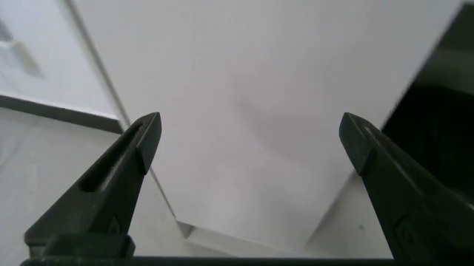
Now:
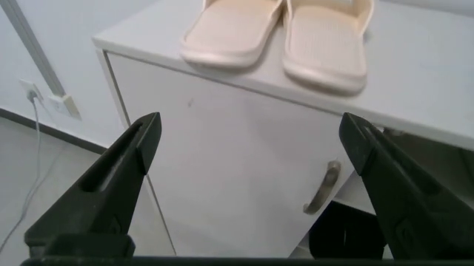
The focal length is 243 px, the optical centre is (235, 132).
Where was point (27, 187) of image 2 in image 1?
out of view
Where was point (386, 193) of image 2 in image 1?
on the gripper
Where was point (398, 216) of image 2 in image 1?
on the gripper
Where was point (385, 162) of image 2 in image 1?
on the gripper
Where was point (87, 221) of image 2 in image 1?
on the gripper
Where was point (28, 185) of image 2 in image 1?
out of view
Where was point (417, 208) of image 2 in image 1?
on the gripper
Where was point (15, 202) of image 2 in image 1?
out of view
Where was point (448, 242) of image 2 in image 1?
on the gripper
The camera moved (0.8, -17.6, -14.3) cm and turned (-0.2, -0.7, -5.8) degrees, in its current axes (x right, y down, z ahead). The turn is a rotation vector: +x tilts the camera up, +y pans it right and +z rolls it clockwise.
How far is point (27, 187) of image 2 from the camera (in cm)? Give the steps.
Match in image 1: out of view, so can't triangulate
Depth: about 88.4 cm
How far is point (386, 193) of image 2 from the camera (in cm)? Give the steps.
Match in image 1: it moves with the camera, so can't triangulate
Depth: about 8.7 cm
